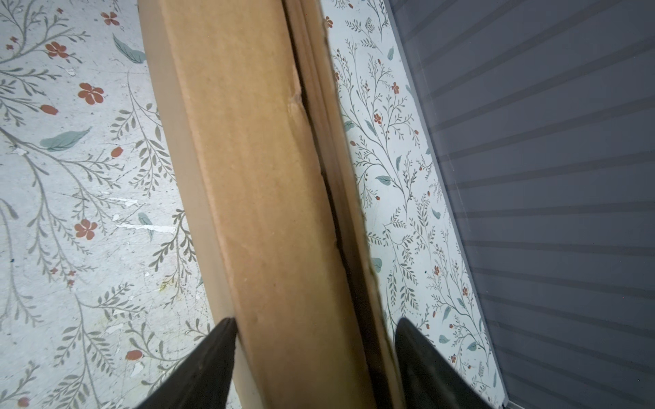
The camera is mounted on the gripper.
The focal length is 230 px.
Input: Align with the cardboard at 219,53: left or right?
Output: Left.
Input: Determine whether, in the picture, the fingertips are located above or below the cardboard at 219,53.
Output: Below.
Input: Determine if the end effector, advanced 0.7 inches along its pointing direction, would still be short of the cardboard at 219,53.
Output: Yes.
